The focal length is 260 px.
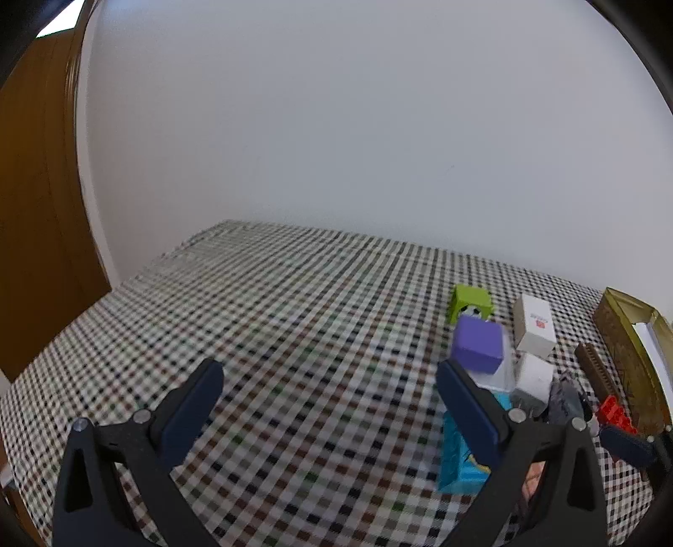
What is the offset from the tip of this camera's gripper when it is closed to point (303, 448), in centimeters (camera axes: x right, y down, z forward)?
(-2.1, 9.8, 4.4)

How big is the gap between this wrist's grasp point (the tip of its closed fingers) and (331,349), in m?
0.14

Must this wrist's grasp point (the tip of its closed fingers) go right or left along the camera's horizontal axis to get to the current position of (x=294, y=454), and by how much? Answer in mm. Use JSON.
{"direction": "left", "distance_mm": 28}

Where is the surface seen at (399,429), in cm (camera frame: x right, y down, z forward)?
(5.8, 12.6, 18.9)

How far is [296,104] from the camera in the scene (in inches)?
16.51

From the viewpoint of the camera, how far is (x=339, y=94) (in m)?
0.38

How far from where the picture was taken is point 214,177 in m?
0.57

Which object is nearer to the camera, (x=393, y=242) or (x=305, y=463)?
(x=305, y=463)

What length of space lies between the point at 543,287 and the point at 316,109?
0.54m

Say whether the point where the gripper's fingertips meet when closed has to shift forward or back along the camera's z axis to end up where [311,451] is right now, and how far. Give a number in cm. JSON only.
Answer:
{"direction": "forward", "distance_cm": 4.2}

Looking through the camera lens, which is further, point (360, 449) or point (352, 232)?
point (352, 232)

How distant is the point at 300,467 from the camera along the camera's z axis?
0.526 feet

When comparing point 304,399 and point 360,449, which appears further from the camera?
point 304,399

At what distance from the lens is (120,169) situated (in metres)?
0.69

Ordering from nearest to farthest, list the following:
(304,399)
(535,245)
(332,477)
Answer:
(332,477) → (304,399) → (535,245)

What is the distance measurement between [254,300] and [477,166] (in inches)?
16.10

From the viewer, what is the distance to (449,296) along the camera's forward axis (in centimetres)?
34.8

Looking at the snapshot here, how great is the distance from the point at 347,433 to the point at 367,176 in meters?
0.41

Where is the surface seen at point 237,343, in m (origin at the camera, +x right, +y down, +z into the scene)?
(-0.103, 0.071, 0.272)

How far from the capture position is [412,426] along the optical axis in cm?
19.1

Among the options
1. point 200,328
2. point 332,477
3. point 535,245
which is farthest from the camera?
point 535,245

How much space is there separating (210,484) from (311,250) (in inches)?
15.51

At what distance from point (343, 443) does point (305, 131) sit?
496 mm

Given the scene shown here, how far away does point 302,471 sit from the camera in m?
0.16

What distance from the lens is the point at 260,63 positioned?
38.4 centimetres

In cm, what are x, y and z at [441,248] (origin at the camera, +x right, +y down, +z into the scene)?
(20.6, -5.9, 45.2)

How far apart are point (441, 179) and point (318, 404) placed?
39.1 centimetres
